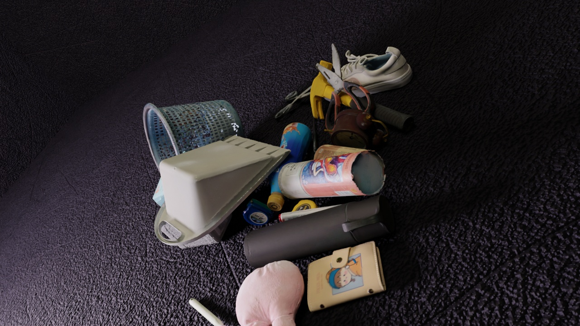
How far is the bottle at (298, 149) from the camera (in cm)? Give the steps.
Opposite edges: (303, 123), (270, 209)
Actual size across the view: about 18.9 cm
Size in the image = sqrt((303 - 270)^2 + (209 - 123)^2) = 92 px
Focal length: about 420 px
Depth = focal length * actual size / size in the image = 420 * 18.9 / 92 = 86.3 cm
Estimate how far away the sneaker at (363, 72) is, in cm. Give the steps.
Opposite edges: (315, 66), (412, 71)
Actual size across the view: about 22.0 cm
Size in the image = sqrt((412 - 315)^2 + (71 - 66)^2) = 97 px
Depth = focal length * actual size / size in the image = 420 * 22.0 / 97 = 95.3 cm
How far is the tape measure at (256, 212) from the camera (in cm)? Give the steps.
Opposite edges: (247, 205), (272, 218)
Actual size across the view: about 5.6 cm
Size in the image = sqrt((272 - 247)^2 + (218 - 205)^2) = 28 px
Depth = focal length * actual size / size in the image = 420 * 5.6 / 28 = 84.0 cm
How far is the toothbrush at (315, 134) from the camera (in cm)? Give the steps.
Opposite edges: (315, 117), (314, 152)
Actual size across the view: about 7.8 cm
Size in the image = sqrt((315 - 314)^2 + (152 - 117)^2) = 35 px
Depth = focal length * actual size / size in the image = 420 * 7.8 / 35 = 93.6 cm
